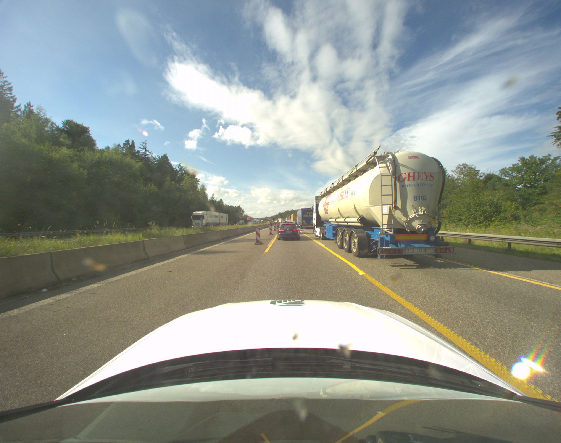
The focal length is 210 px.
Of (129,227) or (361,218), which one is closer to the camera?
(361,218)

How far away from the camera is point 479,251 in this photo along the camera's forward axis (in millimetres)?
9634

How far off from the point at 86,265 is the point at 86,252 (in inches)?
16.3

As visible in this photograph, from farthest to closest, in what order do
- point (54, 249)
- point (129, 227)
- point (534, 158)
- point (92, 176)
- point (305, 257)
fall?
point (534, 158), point (129, 227), point (92, 176), point (305, 257), point (54, 249)

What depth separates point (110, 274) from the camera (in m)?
6.29

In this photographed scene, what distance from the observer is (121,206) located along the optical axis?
34.0 metres

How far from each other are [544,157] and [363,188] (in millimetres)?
93347

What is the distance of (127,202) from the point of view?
33864 millimetres

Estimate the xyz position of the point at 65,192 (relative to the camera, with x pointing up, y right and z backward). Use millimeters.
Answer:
(3383, -26820, -25705)

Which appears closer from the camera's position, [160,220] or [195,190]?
[160,220]

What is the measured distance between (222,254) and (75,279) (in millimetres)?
4958

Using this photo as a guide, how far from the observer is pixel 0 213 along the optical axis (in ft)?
66.4

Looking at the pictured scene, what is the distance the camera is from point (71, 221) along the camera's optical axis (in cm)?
2850

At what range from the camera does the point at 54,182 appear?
25.1 metres

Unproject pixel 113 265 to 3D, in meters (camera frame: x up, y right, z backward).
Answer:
(-1.54, -5.89, -7.21)

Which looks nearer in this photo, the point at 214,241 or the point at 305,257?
the point at 305,257

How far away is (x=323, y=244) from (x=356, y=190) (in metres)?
5.91

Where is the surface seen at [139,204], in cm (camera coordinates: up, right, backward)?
(268, -2475, -3578)

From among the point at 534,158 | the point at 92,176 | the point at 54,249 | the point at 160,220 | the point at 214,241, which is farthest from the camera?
the point at 534,158

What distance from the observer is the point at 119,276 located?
237 inches

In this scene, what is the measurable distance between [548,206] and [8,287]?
3224 cm

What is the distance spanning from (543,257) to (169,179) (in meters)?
60.2

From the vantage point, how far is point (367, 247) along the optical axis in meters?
8.11
